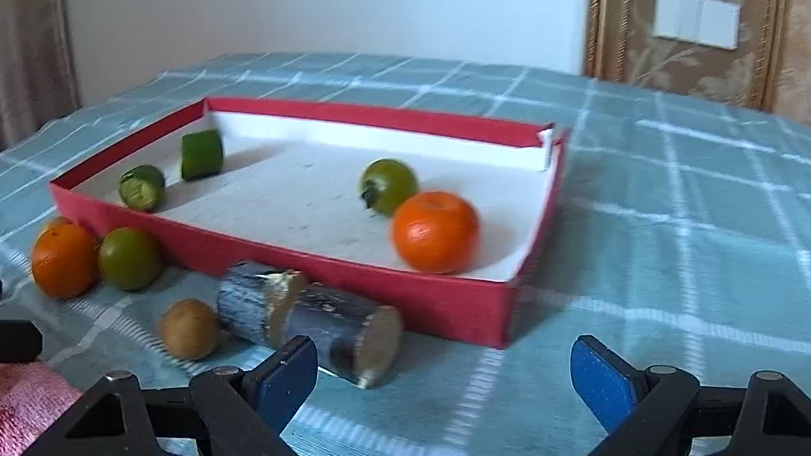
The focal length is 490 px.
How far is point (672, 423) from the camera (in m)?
0.069
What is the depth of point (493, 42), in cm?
88.7
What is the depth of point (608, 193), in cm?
32.4
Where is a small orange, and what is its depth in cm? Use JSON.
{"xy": [433, 226], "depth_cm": 22.5}
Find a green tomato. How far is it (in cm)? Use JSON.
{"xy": [389, 182], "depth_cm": 27.3}
